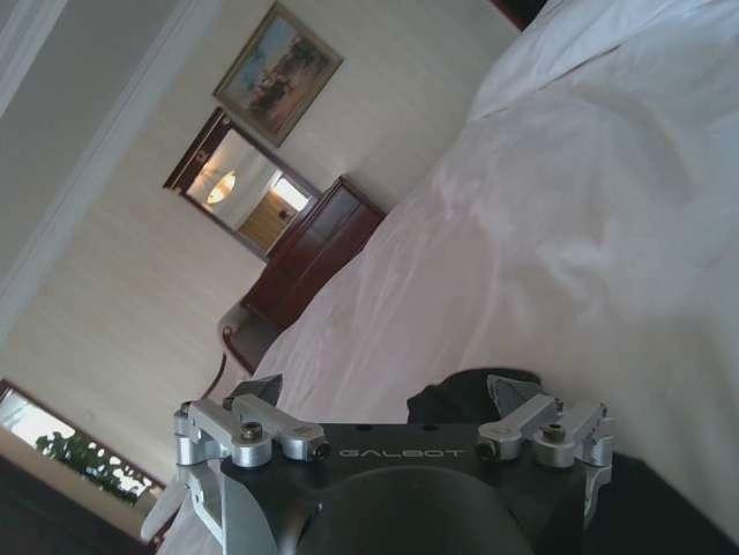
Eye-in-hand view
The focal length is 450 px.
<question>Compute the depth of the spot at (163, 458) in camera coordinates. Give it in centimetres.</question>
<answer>415.0 cm</answer>
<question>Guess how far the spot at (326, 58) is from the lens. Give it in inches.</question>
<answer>128.3 in</answer>
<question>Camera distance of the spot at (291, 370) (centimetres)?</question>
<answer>101.4 cm</answer>
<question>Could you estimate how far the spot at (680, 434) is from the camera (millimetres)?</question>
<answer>197 mm</answer>
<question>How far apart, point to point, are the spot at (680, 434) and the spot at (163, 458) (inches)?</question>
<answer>184.9 in</answer>
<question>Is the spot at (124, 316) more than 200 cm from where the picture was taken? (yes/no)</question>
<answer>yes</answer>
